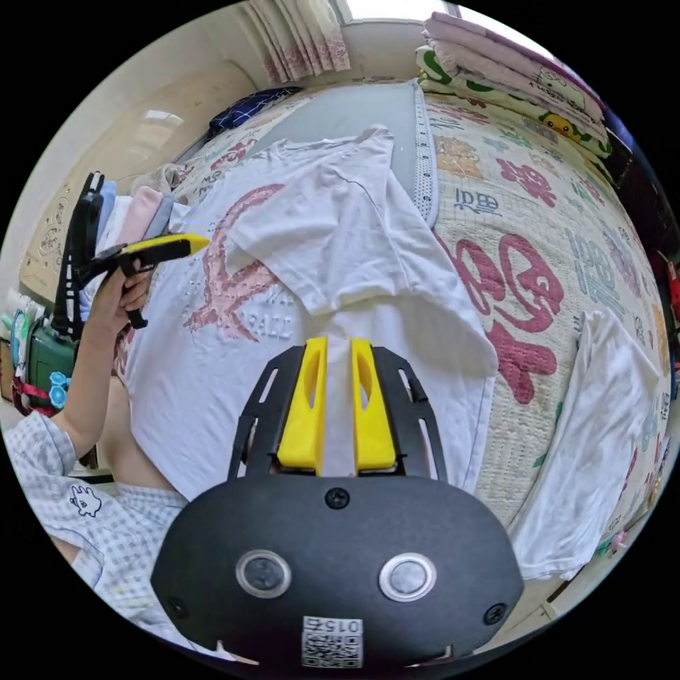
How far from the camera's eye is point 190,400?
0.269m

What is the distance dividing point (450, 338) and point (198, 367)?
0.361 meters

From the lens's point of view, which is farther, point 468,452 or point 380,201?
point 380,201

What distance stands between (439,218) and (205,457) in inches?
20.46

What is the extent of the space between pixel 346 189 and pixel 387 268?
0.587ft

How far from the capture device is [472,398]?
198 millimetres

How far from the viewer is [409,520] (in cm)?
3.8

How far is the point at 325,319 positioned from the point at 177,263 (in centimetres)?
41.2

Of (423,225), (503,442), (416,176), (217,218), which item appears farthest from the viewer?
(217,218)

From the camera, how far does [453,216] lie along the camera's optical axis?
0.245 metres

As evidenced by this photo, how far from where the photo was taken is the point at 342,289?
23.8cm

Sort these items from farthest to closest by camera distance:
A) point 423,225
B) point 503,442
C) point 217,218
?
point 217,218 > point 423,225 > point 503,442

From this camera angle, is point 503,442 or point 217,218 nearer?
point 503,442

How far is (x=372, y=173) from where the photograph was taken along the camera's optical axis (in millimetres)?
272

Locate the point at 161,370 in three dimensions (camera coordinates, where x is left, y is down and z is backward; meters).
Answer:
(0.344, 0.048, -0.302)

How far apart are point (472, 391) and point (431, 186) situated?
335 millimetres

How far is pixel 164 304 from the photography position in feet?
1.104

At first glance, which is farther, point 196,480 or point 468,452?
point 196,480

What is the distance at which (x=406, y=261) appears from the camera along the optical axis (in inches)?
9.08

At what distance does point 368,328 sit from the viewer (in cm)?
22.4

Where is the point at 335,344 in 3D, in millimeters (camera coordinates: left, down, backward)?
(2, -2, -228)

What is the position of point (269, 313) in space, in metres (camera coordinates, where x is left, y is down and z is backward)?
(0.090, -0.044, -0.257)

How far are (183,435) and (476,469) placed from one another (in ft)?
1.423
